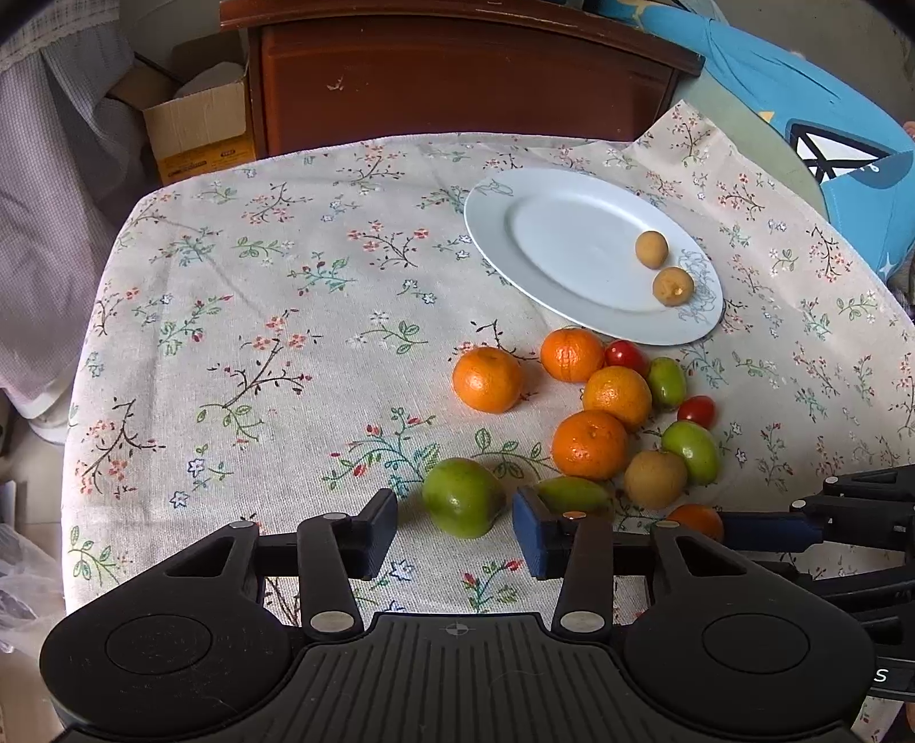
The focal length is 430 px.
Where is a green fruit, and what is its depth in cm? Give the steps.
Position in the image: (462, 496)
Opposite edges: (429, 470), (493, 525)
Apparent size = sqrt((493 - 429)^2 + (525 - 470)^2) = 84 px
Actual size ≈ 3.2 cm
Depth = focal length * actual size / apparent size = 430 * 3.2 / 84 = 16.4 cm
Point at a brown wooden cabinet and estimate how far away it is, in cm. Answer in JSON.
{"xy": [458, 75], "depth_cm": 31.2}
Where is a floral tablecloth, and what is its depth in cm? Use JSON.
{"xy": [275, 355], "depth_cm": 20.7}
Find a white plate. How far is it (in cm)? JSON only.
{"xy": [549, 252], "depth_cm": 28.2}
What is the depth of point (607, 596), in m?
0.067
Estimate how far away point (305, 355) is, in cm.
20.9
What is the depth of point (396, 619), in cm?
6.1
